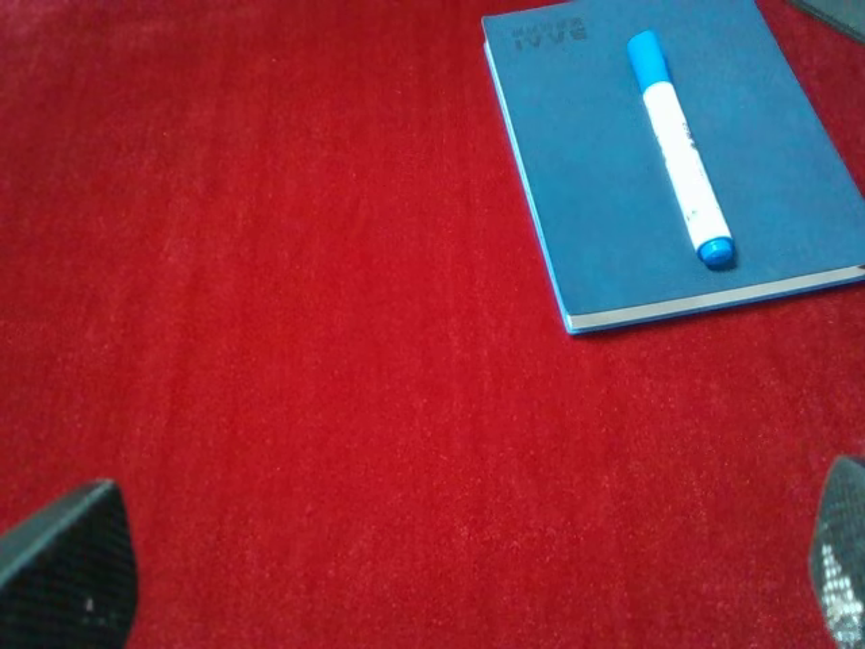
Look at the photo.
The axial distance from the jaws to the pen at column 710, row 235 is 25.9 cm.
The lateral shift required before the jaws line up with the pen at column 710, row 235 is 12.1 cm right.
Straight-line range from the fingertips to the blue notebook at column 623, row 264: 28.4 cm.
